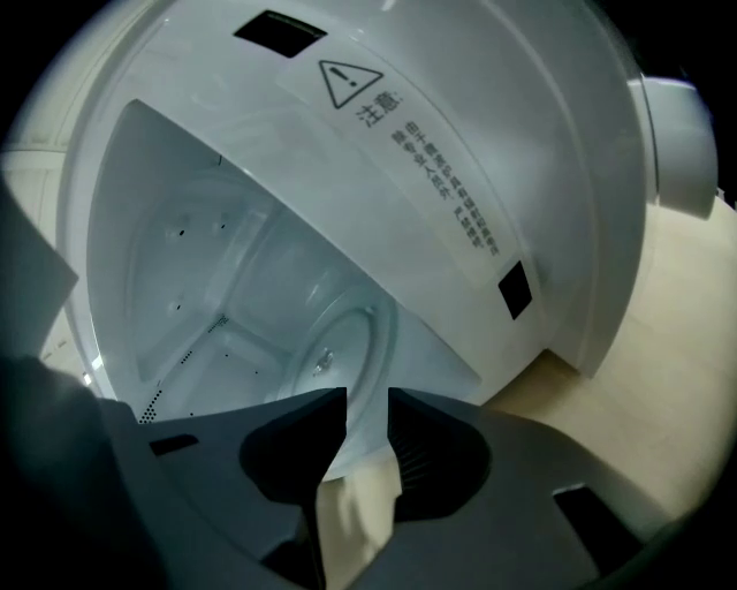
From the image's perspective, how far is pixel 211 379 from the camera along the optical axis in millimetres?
204

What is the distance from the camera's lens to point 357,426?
13.1 centimetres

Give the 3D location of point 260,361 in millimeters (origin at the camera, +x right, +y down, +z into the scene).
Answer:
(-203, 114, 300)

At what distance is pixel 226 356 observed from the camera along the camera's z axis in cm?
25.5

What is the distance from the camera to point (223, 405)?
194 millimetres

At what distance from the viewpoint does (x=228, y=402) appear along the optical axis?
7.97 inches

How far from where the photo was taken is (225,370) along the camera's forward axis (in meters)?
0.236

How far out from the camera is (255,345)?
0.299 m

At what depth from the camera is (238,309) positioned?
10.53 inches

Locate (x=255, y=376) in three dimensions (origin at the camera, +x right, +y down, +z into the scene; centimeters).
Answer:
(-20.1, 13.4, 27.3)

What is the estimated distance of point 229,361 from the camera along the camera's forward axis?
254 mm
